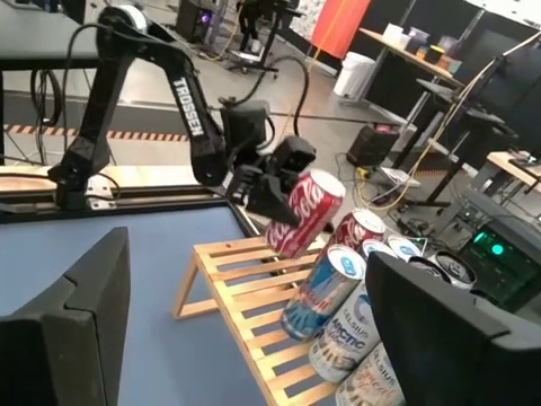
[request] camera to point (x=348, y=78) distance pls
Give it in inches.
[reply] 220.4 in.
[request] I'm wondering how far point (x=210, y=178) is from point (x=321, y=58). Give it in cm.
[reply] 607.0 cm.
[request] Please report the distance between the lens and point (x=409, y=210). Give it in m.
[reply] 3.400 m.
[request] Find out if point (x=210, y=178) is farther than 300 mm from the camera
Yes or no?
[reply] Yes.
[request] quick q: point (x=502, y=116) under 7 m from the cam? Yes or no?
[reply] Yes.
